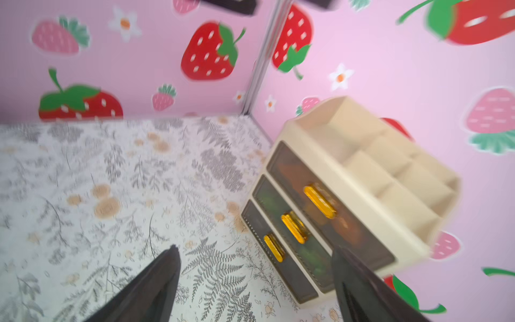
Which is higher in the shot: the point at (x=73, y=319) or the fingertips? In the shot, the fingertips appear higher than the point at (x=73, y=319).
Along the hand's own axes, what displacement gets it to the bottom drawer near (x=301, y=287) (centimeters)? You'd move 8.4cm right, 25.1cm down and 13.1cm forward.
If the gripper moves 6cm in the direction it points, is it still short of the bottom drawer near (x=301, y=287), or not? Yes
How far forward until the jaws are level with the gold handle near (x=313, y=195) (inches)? Roughly 5.8in.
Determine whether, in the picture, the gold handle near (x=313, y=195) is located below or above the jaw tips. In the picture, the gold handle near (x=313, y=195) is above the jaw tips.
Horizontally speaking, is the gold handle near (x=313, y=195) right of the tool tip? Yes
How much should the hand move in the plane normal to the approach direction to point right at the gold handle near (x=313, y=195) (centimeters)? Go 8.4cm right and 7.1cm down.
